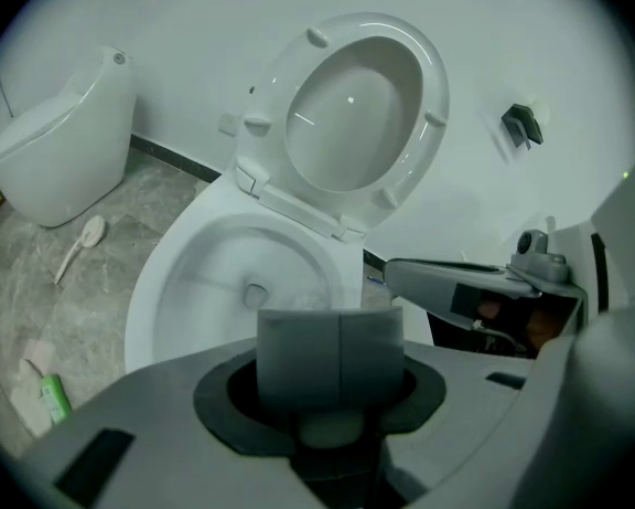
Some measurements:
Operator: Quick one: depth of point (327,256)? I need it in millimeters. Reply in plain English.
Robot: Along the camera's viewing axis, point (327,256) is 354 mm out.
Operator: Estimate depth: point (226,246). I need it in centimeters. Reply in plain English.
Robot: The camera sees point (226,246) at a depth of 36.7 cm.
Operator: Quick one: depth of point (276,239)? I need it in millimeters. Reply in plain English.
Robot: In this image, the depth of point (276,239) is roughly 413 mm.
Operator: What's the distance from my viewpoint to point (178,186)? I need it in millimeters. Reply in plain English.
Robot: The distance between the lens and point (178,186) is 664 mm.
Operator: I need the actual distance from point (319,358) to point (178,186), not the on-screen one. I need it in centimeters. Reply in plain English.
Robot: Measured in 3D, the distance from point (319,358) to point (178,186) is 101.1 cm.
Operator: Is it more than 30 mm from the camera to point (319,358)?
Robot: yes
